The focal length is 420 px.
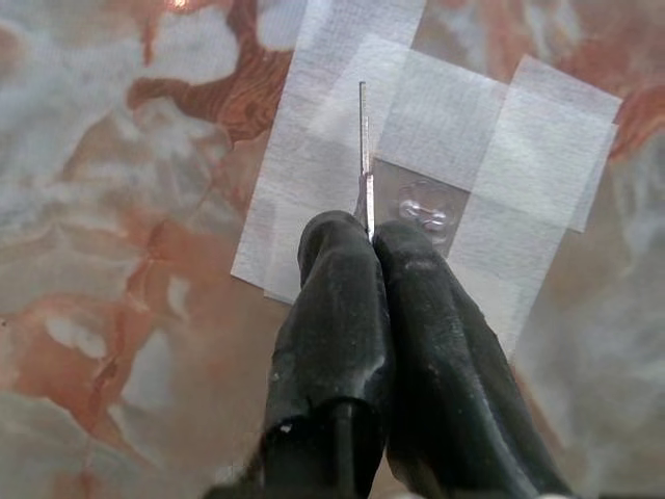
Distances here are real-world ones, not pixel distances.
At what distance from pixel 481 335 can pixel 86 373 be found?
152 millimetres

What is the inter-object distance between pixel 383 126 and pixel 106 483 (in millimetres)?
173

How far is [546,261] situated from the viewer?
0.139 metres

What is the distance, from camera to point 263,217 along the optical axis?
0.141 meters

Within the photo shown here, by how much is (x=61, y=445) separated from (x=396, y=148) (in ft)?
0.556

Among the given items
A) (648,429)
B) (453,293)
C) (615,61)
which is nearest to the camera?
(453,293)

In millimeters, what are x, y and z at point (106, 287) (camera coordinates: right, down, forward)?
(-79, 16, 149)

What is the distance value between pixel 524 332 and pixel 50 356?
0.173 meters

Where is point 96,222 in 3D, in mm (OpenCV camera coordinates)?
(-80, -7, 145)

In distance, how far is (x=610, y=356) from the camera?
145 millimetres

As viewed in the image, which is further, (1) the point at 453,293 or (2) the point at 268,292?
(2) the point at 268,292

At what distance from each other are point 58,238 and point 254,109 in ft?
0.272

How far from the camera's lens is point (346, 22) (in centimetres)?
12.9

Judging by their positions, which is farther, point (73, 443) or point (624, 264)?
point (73, 443)

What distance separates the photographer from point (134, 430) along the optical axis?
0.160m

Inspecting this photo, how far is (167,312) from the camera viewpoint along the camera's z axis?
150 millimetres

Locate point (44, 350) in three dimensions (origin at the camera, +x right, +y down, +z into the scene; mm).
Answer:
(-106, 40, 156)

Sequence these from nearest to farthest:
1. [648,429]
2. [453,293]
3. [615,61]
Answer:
[453,293] → [615,61] → [648,429]

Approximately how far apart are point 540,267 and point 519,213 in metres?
0.020

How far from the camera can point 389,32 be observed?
12.8 centimetres

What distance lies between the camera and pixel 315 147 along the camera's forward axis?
13.6 cm

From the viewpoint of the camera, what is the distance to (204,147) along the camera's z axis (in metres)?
0.138
